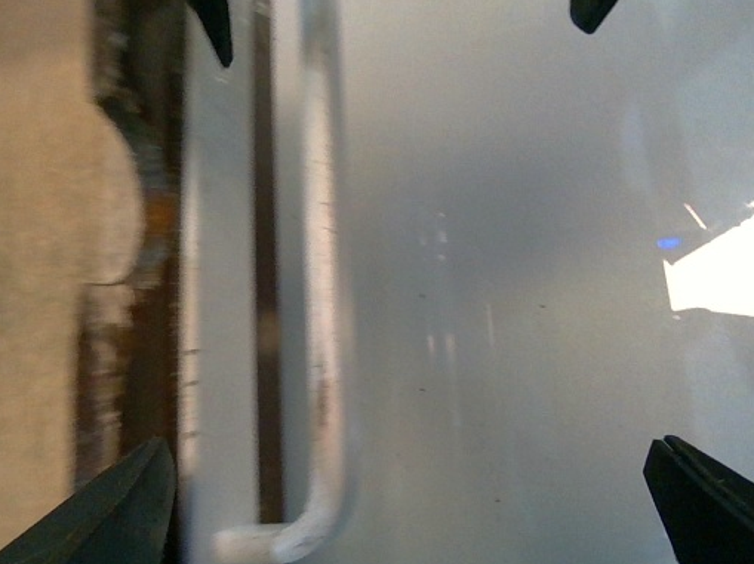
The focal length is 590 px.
to get to the handle, which way does the gripper go and how far on each axis
Give it in cm. 2.8 cm left / 3.4 cm down / 0.9 cm forward
